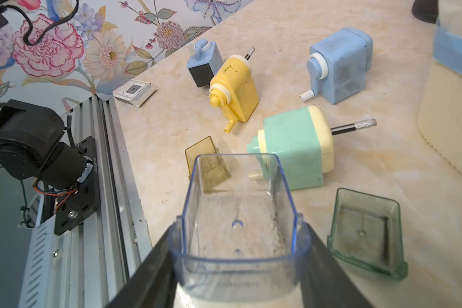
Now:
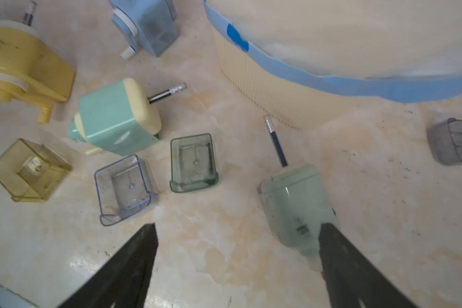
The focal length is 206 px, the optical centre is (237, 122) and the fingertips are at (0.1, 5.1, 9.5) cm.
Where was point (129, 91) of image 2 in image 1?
[314, 117]
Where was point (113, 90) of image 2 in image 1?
[298, 113]
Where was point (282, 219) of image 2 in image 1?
out of view
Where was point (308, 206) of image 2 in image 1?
out of view
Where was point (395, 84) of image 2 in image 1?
out of view
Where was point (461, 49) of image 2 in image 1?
out of view
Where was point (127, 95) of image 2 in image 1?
[312, 119]
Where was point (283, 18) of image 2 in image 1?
out of view
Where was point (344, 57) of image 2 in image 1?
out of view
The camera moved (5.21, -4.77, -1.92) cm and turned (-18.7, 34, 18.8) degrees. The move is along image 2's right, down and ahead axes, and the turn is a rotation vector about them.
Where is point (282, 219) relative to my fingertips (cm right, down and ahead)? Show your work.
Match in image 1: out of view, so can't triangulate
Depth ≈ 18.5 cm
Right of the camera ≈ 4.1 cm
Down from the camera ≈ 8.1 cm
From the fingertips = (right, down, depth) − fingertips = (4.1, 8.1, 18.5) − (0.1, 5.1, 9.5) = (4.0, 3.0, 9.0) cm
Would the fingertips close on that exact spot? no
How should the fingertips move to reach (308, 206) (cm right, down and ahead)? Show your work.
Match in image 1: out of view, so can't triangulate
Depth ≈ 18.2 cm
Right of the camera ≈ 6.2 cm
Down from the camera ≈ 6.9 cm
From the fingertips = (right, down, depth) − fingertips = (6.2, 6.9, 18.2) − (0.1, 5.1, 9.5) = (6.1, 1.8, 8.7) cm
Would the fingertips close on that exact spot? no
